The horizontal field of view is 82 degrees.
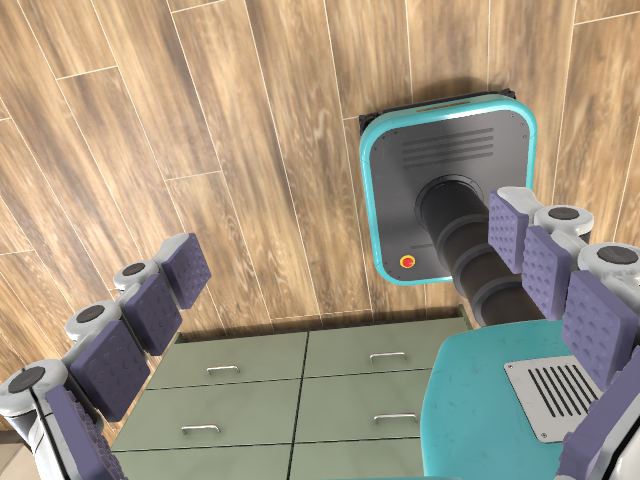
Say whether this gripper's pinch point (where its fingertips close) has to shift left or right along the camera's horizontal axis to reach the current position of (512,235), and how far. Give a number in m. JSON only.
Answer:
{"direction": "right", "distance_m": 0.055}

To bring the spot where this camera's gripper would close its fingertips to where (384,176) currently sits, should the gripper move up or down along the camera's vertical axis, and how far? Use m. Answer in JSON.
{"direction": "up", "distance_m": 0.181}

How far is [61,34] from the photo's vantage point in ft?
3.78

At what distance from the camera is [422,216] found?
1.08 m

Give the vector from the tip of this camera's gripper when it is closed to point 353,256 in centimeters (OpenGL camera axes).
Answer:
(12.7, -6.7, -131.8)

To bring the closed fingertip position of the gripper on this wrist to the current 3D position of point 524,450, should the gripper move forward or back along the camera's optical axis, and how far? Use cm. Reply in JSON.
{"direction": "forward", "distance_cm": 21.4}

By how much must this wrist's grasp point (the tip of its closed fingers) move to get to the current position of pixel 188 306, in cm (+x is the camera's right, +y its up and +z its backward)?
(-5.8, -2.7, 0.8)

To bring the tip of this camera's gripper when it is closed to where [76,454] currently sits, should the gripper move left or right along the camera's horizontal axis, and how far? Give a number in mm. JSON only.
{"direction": "left", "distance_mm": 53}

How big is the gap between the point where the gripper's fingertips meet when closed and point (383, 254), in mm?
1047

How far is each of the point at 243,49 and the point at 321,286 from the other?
3.020 feet

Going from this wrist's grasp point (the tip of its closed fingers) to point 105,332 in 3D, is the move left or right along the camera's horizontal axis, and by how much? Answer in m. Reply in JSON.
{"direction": "left", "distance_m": 0.067}

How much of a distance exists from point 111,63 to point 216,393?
117.8 cm

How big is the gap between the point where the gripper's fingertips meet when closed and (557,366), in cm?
41.6

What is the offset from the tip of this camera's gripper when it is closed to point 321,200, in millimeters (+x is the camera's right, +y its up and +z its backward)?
(-2, 145, -1212)

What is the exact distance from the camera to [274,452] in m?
1.10

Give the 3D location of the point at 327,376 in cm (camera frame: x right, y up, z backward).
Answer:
(2.7, -49.1, -132.1)

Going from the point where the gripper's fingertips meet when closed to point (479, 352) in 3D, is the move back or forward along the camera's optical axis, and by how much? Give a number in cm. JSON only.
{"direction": "forward", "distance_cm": 32.9}

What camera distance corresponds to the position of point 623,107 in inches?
44.85

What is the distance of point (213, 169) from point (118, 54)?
45.1 cm

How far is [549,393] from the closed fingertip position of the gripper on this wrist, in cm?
39.0
